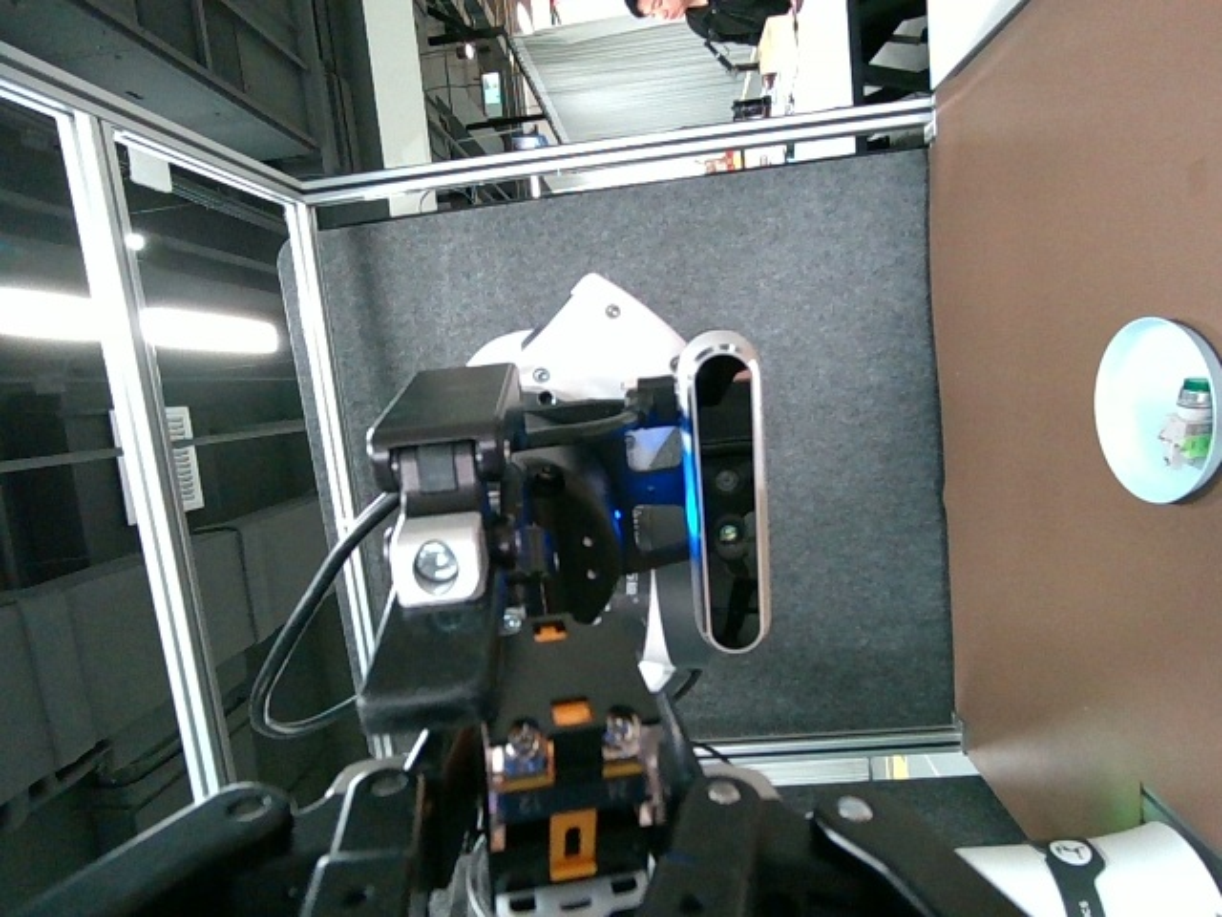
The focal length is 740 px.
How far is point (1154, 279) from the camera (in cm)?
73.3
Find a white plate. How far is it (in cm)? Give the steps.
Location: (1148, 362)
Edge pixels: (1158, 318), (1158, 503)
Span in pixels = 503 - 318 = 185 px
Physical span ≈ 18.3 cm
Distance from the camera = focal length * physical span / span in pixels = 740 * 18.3 / 185 = 73.2 cm
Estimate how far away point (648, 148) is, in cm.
136.0
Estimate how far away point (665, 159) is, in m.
1.377
